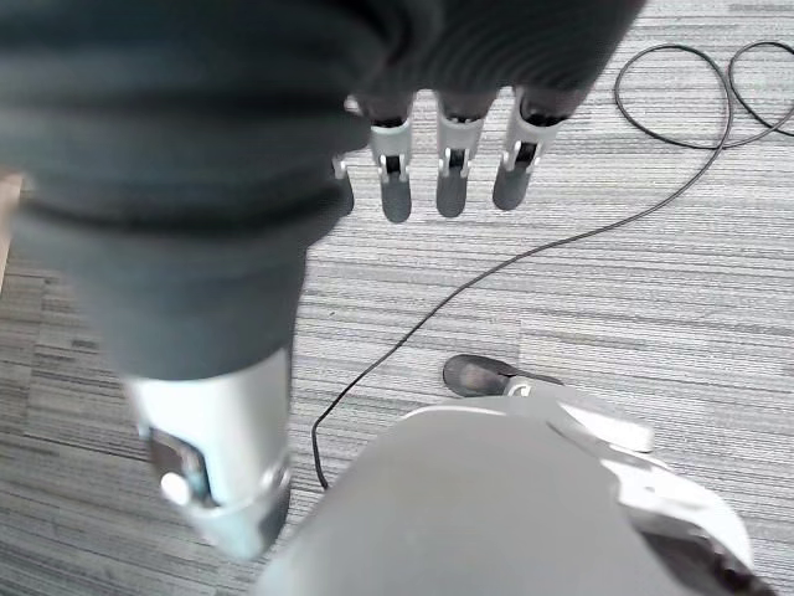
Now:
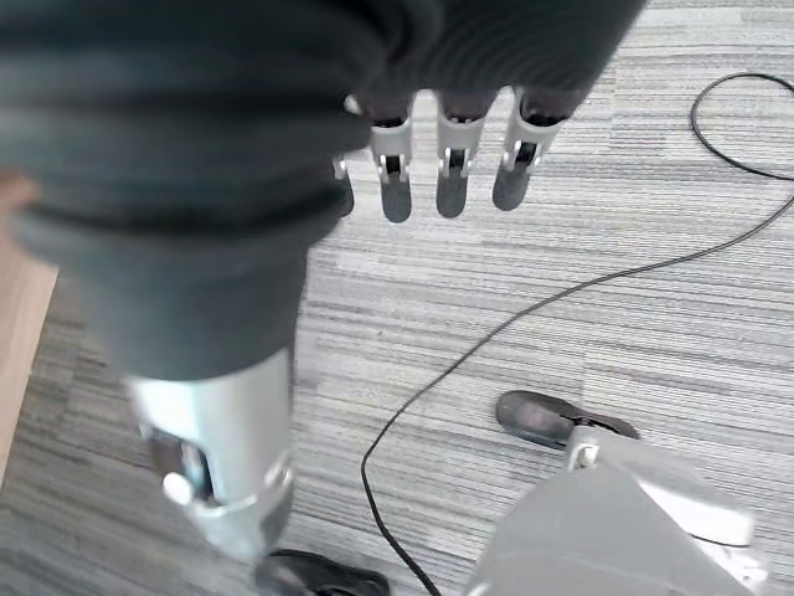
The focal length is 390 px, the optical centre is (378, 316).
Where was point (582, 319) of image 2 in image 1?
[518, 289]
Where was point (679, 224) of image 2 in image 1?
[603, 195]
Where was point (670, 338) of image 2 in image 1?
[594, 302]
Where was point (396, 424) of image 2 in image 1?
[352, 396]
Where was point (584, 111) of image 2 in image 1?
hidden
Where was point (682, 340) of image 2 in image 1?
[605, 303]
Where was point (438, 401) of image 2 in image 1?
[390, 373]
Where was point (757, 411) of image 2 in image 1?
[670, 363]
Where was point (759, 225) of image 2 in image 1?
[675, 193]
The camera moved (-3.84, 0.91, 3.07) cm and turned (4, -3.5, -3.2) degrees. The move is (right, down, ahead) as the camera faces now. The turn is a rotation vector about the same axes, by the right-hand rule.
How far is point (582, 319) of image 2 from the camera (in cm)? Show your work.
In image 1: (518, 289)
Lens distortion: small
With the camera's turn undone = (518, 289) rotated by (-4, 3.5, 3.2) degrees = (546, 325)
Parallax in x = 546 - 582 = -36 px
Pixels from centre = 546 - 378 = 168 px
Depth = (focal length * move right - pixels from centre * move ahead) / parallax = (390 * (-3.84) - 168 * 3.07) / (-36) = (-1497.6 - 515.76) / (-36) = -2013.36 / (-36) = 55.9 cm
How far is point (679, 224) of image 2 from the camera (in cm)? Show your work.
In image 1: (603, 195)
Lens distortion: small
With the camera's turn undone = (603, 195) rotated by (-4, 3.5, 3.2) degrees = (637, 234)
Parallax in x = 637 - 679 = -42 px
Pixels from centre = 637 - 378 = 259 px
Depth = (focal length * move right - pixels from centre * move ahead) / parallax = (390 * (-3.84) - 259 * 3.07) / (-42) = (-1497.6 - 795.13) / (-42) = -2292.73 / (-42) = 54.6 cm
